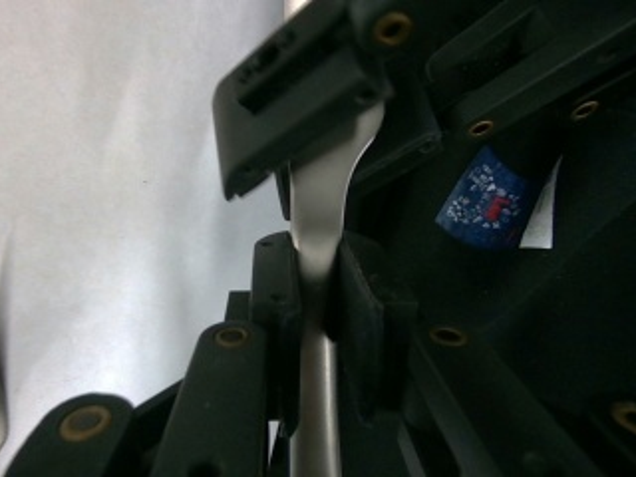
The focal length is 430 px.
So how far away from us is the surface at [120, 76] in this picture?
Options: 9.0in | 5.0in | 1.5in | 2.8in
5.0in
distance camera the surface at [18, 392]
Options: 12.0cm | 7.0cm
12.0cm
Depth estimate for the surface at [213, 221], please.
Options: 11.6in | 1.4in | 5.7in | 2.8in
5.7in
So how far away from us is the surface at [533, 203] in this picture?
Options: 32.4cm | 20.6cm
20.6cm
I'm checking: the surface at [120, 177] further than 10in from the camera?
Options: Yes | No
No
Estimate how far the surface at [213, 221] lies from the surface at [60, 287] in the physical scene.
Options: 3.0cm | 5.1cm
5.1cm
